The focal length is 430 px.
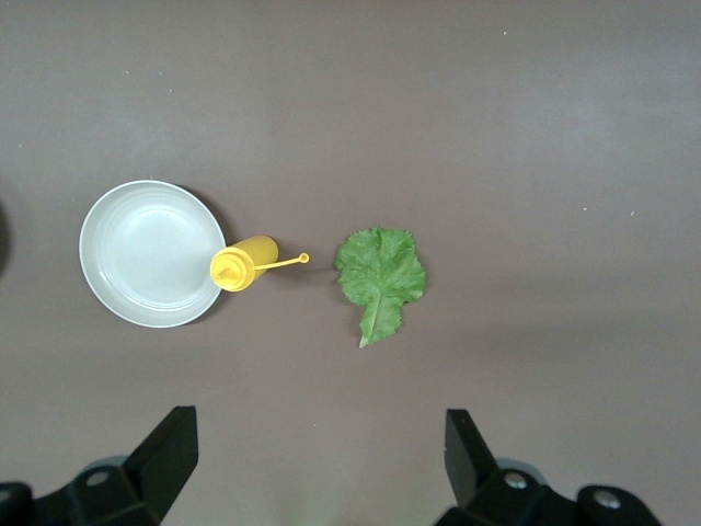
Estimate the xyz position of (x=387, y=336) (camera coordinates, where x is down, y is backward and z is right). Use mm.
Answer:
(102, -600, 48)

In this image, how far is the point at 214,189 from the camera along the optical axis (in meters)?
0.568

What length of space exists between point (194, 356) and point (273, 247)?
208mm

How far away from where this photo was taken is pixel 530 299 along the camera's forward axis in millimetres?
590

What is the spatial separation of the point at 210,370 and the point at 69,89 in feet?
1.385

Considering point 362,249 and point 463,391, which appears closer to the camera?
point 362,249

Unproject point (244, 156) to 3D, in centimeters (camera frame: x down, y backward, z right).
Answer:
(-14.4, -56.0, -14.4)

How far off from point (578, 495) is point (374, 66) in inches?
21.15

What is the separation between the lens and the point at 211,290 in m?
0.578

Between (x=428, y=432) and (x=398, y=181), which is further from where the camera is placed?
(x=428, y=432)

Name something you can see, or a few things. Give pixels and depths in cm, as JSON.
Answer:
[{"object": "yellow squeeze bottle", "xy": [242, 265], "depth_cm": 43.0}, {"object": "green lettuce leaf", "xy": [380, 274], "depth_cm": 57.1}, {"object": "beige plate", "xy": [149, 255], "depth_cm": 58.1}]

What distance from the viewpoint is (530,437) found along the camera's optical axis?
62.7 centimetres

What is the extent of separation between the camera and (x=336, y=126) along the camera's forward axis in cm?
55.2

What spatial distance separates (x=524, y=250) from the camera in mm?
578

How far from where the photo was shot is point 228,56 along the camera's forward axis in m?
0.538

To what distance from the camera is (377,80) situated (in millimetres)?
541

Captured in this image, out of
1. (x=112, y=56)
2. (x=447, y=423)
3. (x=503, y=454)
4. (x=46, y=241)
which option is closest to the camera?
(x=447, y=423)

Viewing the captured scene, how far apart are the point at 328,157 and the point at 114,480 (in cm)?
49.5
